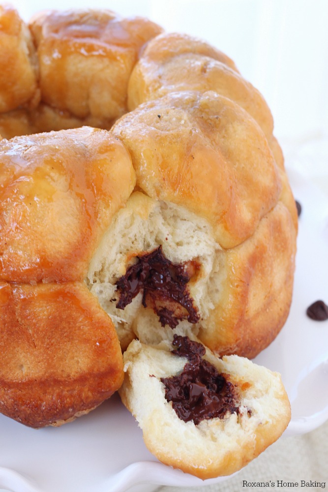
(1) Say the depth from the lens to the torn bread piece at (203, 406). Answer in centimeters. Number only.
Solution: 32.8
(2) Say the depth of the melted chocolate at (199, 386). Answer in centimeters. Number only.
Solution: 33.1
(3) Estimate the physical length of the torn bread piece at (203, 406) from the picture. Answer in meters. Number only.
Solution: 0.064
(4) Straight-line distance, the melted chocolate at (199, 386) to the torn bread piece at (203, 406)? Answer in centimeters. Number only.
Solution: 0.8
